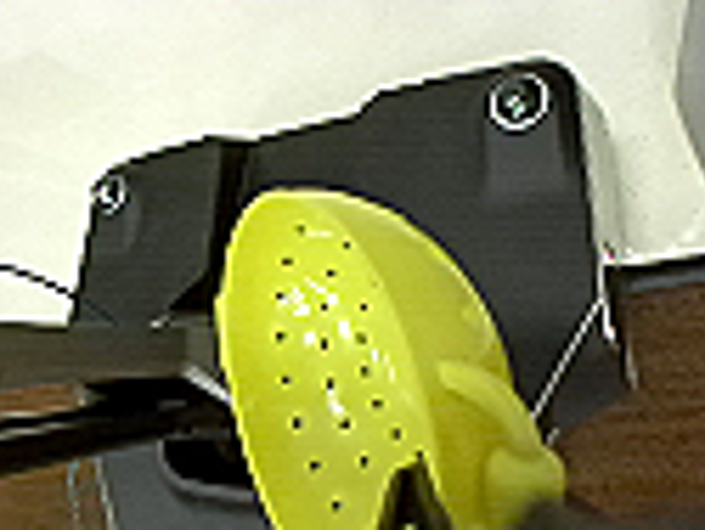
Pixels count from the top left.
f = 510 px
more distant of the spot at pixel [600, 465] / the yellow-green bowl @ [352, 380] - The spot at pixel [600, 465].
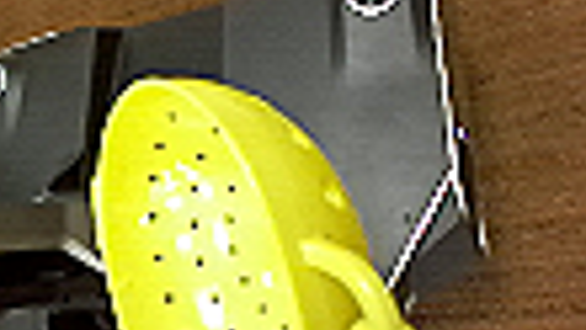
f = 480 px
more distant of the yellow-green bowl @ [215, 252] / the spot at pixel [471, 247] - The spot at pixel [471, 247].
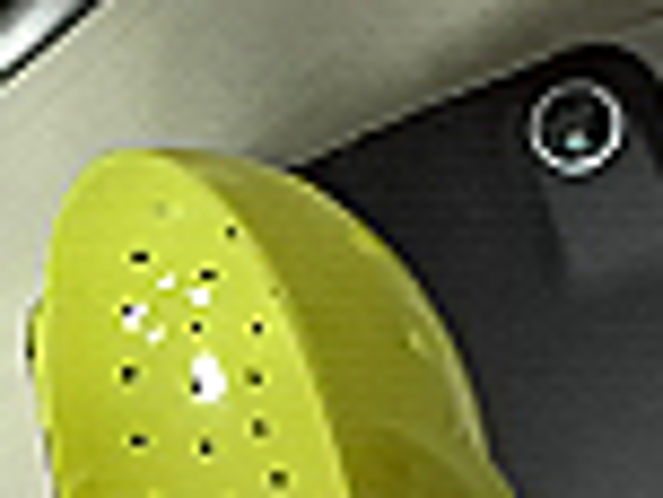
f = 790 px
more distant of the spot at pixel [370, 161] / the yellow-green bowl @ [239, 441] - The spot at pixel [370, 161].
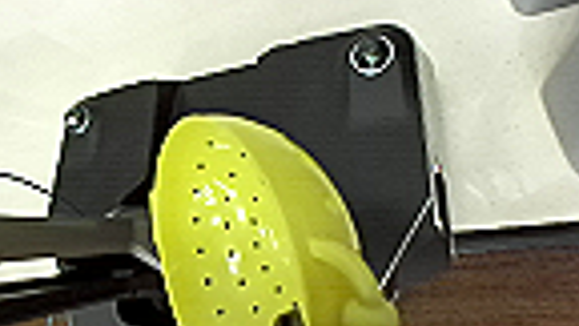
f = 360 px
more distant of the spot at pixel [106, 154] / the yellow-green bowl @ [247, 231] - The spot at pixel [106, 154].
